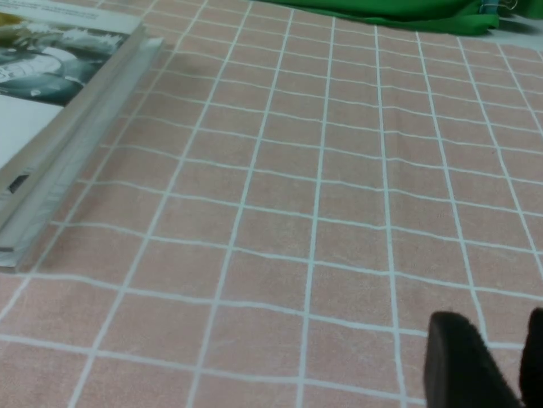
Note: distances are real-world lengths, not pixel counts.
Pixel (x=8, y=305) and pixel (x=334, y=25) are 51.2 cm apart.
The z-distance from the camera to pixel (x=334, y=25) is 65.5 cm.
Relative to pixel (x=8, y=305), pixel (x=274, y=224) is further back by 6.8 cm.
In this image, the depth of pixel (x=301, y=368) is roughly 27.1 cm.
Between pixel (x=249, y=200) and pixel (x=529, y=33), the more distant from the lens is pixel (x=529, y=33).
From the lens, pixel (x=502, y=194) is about 40.9 cm away.
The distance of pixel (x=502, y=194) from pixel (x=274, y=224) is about 19.5 cm.
